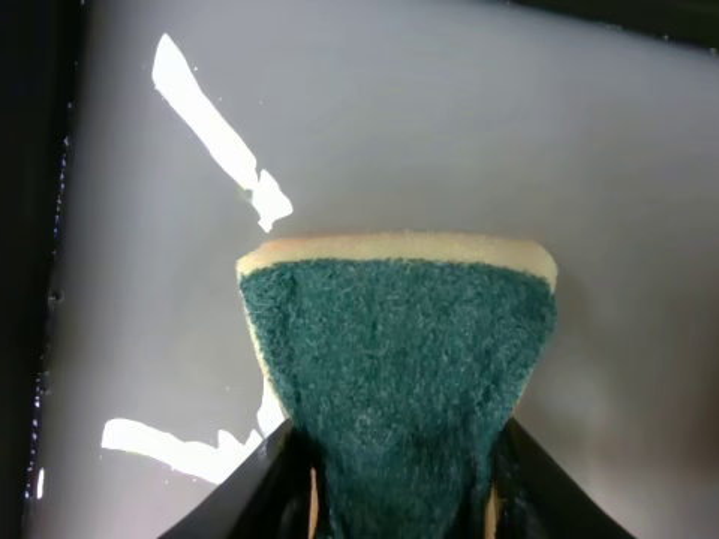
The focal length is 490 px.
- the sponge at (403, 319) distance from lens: 3.0 inches
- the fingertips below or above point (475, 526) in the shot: above
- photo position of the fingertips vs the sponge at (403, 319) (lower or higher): lower
